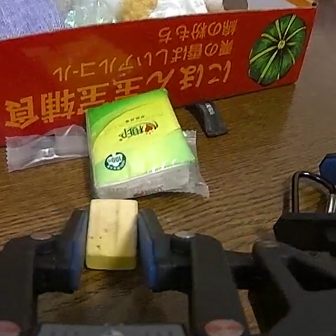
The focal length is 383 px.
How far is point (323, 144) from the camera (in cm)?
23.8
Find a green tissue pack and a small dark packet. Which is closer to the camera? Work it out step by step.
Green tissue pack: at (139, 145), depth: about 19.3 cm
Small dark packet: at (210, 118), depth: about 24.8 cm
Comparison: 19.3 < 24.8
Closer to the camera: green tissue pack
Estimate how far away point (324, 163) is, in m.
0.192
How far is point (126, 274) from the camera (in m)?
0.158
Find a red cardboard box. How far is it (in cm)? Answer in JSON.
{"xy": [64, 89], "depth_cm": 21.9}
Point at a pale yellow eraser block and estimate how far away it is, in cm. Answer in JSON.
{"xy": [111, 233], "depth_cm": 15.0}
